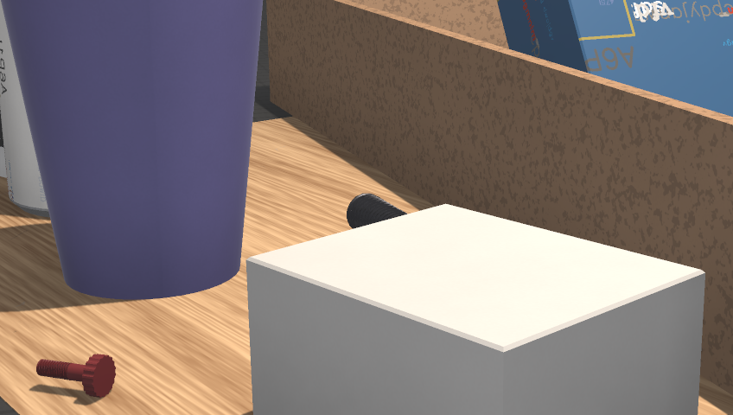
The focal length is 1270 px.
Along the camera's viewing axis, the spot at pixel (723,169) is 34.5cm out.
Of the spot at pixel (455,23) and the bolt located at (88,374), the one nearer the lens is the bolt located at (88,374).
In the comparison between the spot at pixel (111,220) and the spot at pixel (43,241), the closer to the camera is the spot at pixel (111,220).
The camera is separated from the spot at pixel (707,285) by 35.9cm.
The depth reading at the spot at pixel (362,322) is 30.0cm.
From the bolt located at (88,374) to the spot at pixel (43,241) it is 16.5cm.
